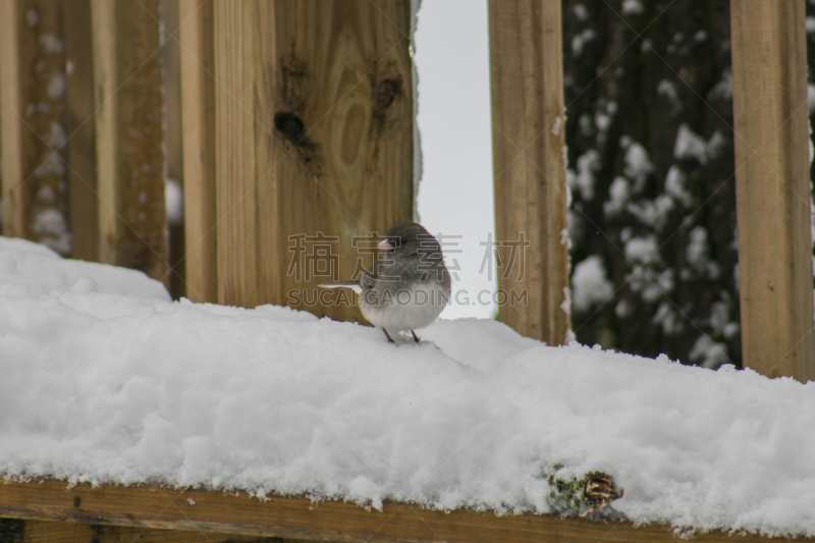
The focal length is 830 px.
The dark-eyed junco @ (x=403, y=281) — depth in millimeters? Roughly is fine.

614

